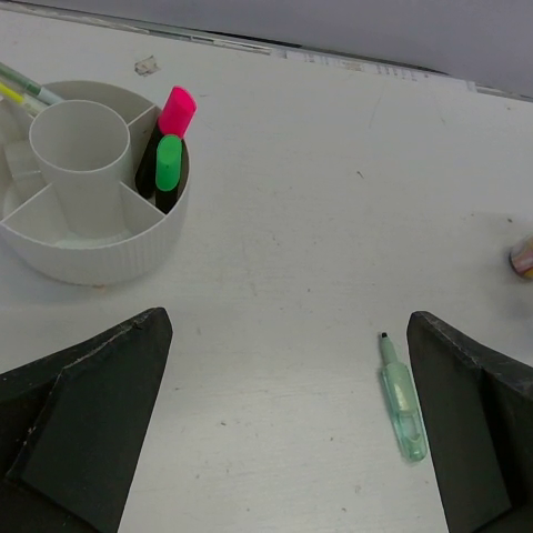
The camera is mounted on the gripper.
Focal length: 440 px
Which of the pale green marker at <398, 382> or the white organiser cup at <80, 138> is the shorter distance from the camera?
the white organiser cup
How wide does the hand have to open to take the white organiser cup at <80, 138>? A rough figure will do.
6 cm
distance the white organiser cup at <80, 138> and the pale green marker at <398, 382>
A rough figure will do.
33 cm
How far does the white organiser cup at <80, 138> extend at its longest? A rough figure will do.
10 cm
